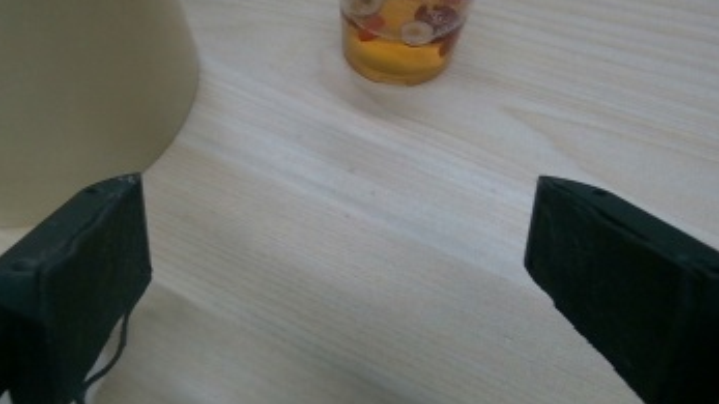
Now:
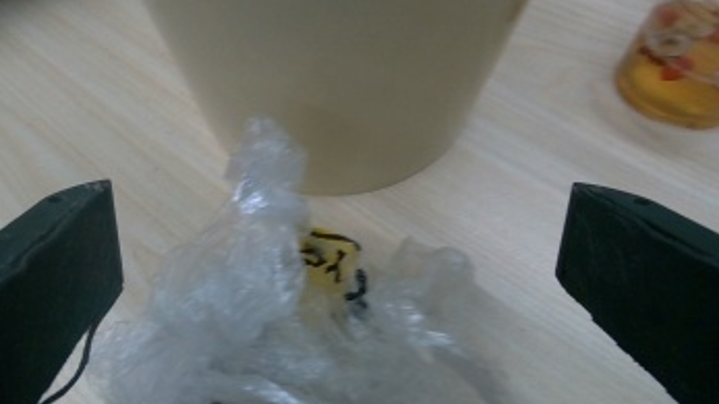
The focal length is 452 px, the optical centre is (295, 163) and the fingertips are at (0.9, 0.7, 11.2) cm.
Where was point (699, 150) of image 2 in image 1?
[414, 106]
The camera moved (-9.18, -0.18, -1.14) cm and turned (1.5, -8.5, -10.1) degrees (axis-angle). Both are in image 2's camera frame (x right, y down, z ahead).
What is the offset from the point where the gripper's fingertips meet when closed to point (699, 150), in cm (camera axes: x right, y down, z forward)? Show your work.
Match in image 1: (414, 106)
Lens distortion: small
Without the rotation = (414, 106) rotated by (-1.5, 8.5, 10.1) degrees = (496, 144)
Parallax in x = 496 − 699 = -203 px
Pixels from centre = 496 − 295 = 201 px
Depth = (focal length × move right − pixels from centre × move ahead) ÷ parallax = (452 × (-9.18) − 201 × (-1.14)) ÷ (-203) = (-4149.36 − (-229.14)) ÷ (-203) = -3920.22 ÷ (-203) = 19.3 cm
Right of the camera ≈ 17.4 cm
Down from the camera ≈ -0.6 cm
Offset = (right, down, depth) − fingertips = (17.4, -0.6, 19.3) − (0.9, 0.7, 11.2) = (16.5, -1.3, 8.1) cm
Between the fingers? no
